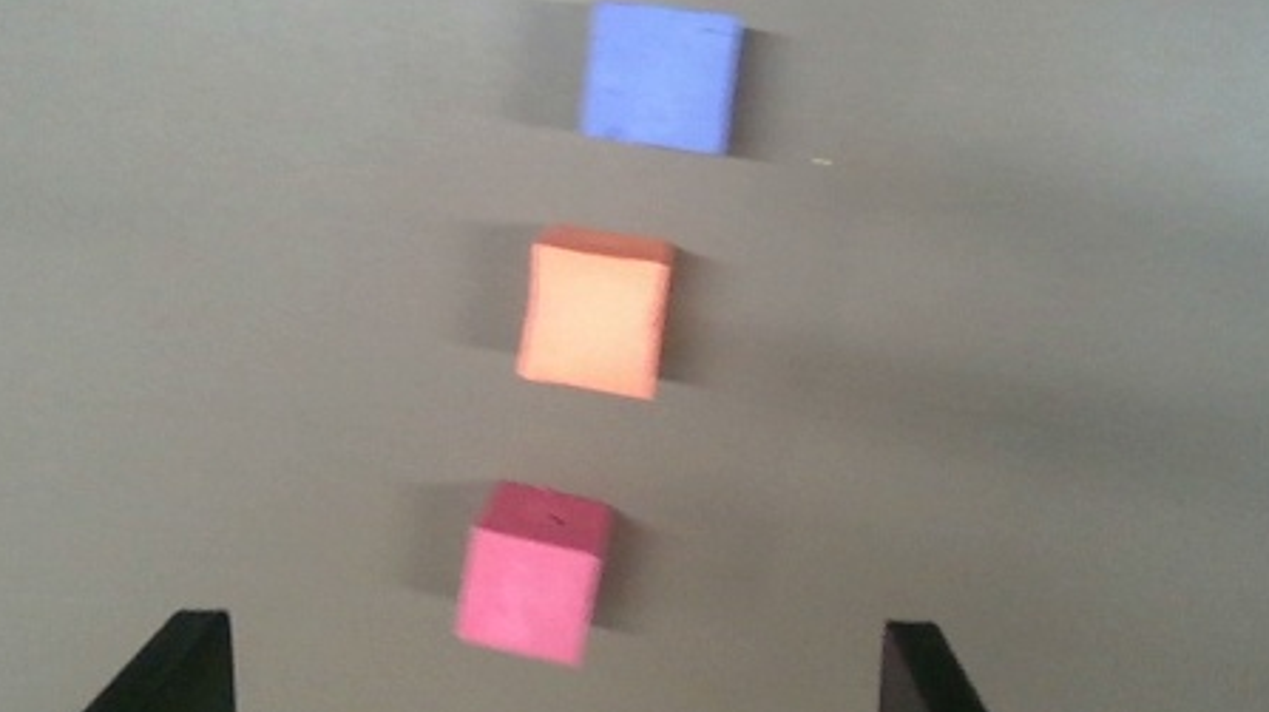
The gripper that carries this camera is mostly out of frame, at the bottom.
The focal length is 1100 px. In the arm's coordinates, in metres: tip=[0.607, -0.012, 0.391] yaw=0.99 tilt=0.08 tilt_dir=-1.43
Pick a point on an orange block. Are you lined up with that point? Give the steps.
Orange block: at (597, 282)
Spot straight below the gripper: (649, 304)
Offset right in the picture ≈ -0.023 m
Offset up in the picture ≈ 0.010 m
Picture right, in the arm's axes = (cos(yaw), sin(yaw)) = (cos(0.99), sin(0.99)) = (0.549, 0.836)
Picture up, in the arm's axes = (-sin(yaw), cos(yaw)) = (-0.836, 0.549)
Move = offset right × picture right + offset up × picture up = -0.023 × (0.549, 0.836) + 0.010 × (-0.836, 0.549) = (-0.021, -0.014) m
Goal = tip + move = (0.607, -0.012) + (-0.021, -0.014) = (0.586, -0.026) m
Distance to move = √((-0.021)² + (-0.014)²) = 0.025 m
Lined up (within 0.02 m)? 0.025 ≥ 0.02, so no
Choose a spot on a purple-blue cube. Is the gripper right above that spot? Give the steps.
Purple-blue cube: at (660, 63)
Spot straight below the gripper: (649, 304)
Offset right in the picture ≈ 0.007 m
Offset up in the picture ≈ 0.105 m
Picture right, in the arm's axes = (cos(yaw), sin(yaw)) = (cos(0.99), sin(0.99)) = (0.549, 0.836)
Picture up, in the arm's axes = (-sin(yaw), cos(yaw)) = (-0.836, 0.549)
Move = offset right × picture right + offset up × picture up = 0.007 × (0.549, 0.836) + 0.105 × (-0.836, 0.549) = (-0.084, 0.063) m
Goal = tip + move = (0.607, -0.012) + (-0.084, 0.063) = (0.523, 0.051) m
Distance to move = √((-0.084)² + 0.063²) = 0.105 m
Lined up (within 0.02 m)? 0.105 ≥ 0.02, so no
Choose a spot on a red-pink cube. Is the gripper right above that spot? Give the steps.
Red-pink cube: at (540, 540)
Spot straight below the gripper: (649, 304)
Offset right in the picture ≈ -0.055 m
Offset up in the picture ≈ -0.115 m
Picture right, in the arm's axes = (cos(yaw), sin(yaw)) = (cos(0.99), sin(0.99)) = (0.549, 0.836)
Picture up, in the arm's axes = (-sin(yaw), cos(yaw)) = (-0.836, 0.549)
Move = offset right × picture right + offset up × picture up = -0.055 × (0.549, 0.836) + (-0.115) × (-0.836, 0.549) = (0.066, -0.109) m
Goal = tip + move = (0.607, -0.012) + (0.066, -0.109) = (0.673, -0.121) m
Distance to move = √(0.066² + (-0.109)²) = 0.127 m
Lined up (within 0.02 m)? 0.127 ≥ 0.02, so no
